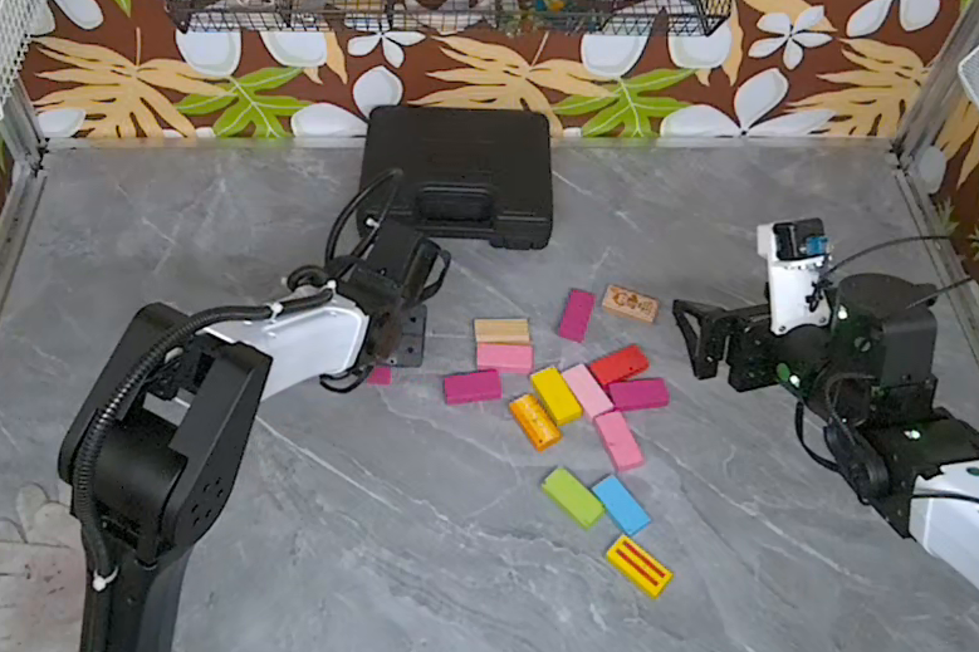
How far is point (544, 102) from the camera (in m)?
1.22
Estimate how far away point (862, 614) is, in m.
0.85
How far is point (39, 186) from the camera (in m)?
1.21
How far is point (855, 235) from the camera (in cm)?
115.1
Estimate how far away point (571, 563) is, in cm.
88.2
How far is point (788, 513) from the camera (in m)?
0.92
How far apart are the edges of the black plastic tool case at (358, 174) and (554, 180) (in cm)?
24.4
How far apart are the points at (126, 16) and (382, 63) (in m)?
0.32
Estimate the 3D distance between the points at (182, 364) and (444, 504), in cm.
41.3
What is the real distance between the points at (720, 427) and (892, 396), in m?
0.34
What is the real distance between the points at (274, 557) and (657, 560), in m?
0.37
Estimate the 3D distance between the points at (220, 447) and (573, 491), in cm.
47.2
